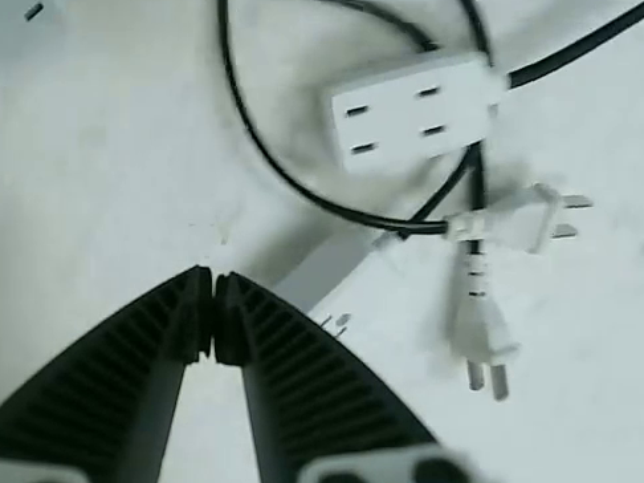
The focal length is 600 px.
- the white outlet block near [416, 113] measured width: 30 mm.
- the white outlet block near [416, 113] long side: 57 mm.
